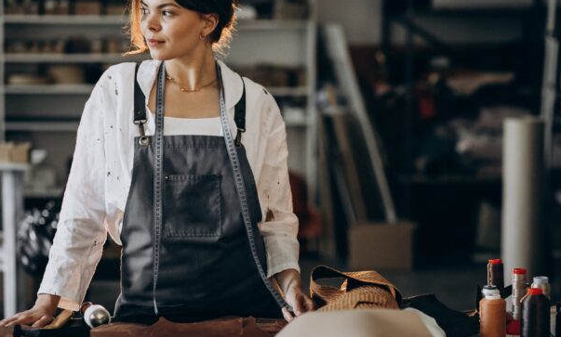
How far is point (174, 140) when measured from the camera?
7.96ft

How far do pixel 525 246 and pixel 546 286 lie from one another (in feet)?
10.5

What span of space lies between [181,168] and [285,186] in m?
0.28

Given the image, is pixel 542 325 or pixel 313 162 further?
pixel 313 162

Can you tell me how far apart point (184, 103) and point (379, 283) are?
649 millimetres

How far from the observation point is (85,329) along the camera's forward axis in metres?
2.12

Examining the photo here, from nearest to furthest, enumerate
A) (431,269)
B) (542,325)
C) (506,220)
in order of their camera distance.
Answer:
1. (542,325)
2. (506,220)
3. (431,269)

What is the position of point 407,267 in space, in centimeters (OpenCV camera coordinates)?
(86, 68, 726)

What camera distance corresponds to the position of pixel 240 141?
248 centimetres

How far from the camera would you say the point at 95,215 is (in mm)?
2436

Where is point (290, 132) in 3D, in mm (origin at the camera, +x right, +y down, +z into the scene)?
(82, -292, 8597)

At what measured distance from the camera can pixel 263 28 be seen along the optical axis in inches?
327

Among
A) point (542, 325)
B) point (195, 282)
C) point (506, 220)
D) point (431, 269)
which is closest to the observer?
point (542, 325)

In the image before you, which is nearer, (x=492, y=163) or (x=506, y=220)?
(x=506, y=220)

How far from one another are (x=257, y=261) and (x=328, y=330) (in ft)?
2.64

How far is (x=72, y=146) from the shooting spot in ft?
27.7

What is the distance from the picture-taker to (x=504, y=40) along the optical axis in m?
8.26

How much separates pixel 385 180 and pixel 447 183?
18.5 inches

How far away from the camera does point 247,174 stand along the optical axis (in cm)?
247

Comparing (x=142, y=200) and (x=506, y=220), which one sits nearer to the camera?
(x=142, y=200)

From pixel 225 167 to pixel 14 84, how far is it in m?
5.90

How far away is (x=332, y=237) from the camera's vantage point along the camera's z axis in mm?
7893

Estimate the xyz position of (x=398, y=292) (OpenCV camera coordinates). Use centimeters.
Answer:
(24, 26, 220)
